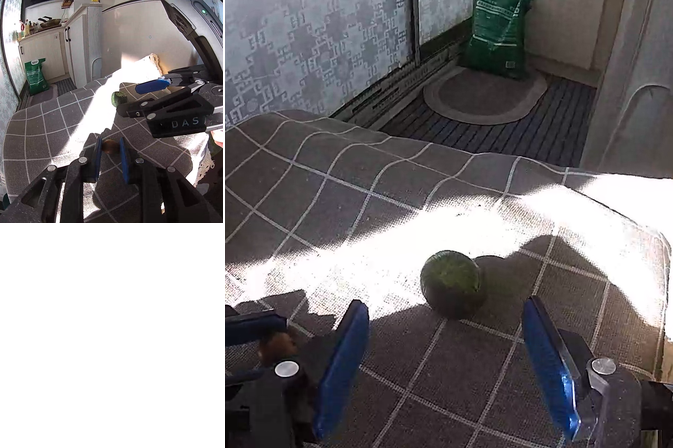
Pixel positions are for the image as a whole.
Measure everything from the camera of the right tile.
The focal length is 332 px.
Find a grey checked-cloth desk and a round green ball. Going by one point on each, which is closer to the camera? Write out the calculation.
Grey checked-cloth desk: pixel (272, 198), depth ~ 18.2 cm
Round green ball: pixel (452, 283), depth ~ 13.1 cm
Comparison: 13.1 < 18.2
Answer: round green ball
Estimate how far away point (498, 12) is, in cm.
107.6
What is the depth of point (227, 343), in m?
0.11
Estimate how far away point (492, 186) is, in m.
0.19
